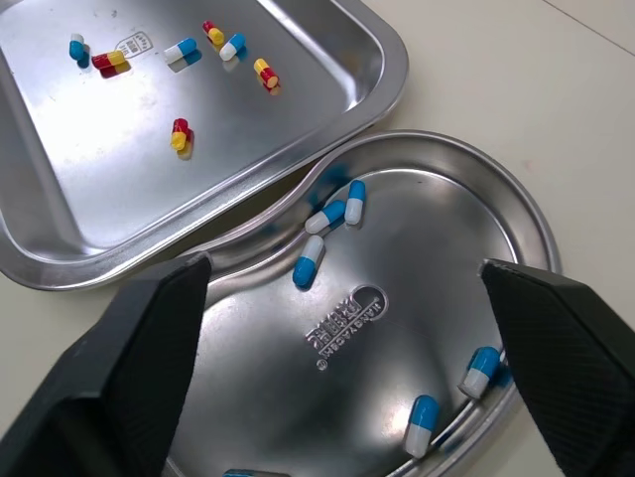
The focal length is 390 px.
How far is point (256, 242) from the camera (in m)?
0.163
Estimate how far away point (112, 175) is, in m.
0.202
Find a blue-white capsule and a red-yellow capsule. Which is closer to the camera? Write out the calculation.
Blue-white capsule: pixel (486, 360), depth: about 14.1 cm
Red-yellow capsule: pixel (268, 75), depth: about 21.6 cm
Compare the depths: 14.1 < 21.6
Answer: blue-white capsule
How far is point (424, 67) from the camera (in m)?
0.215
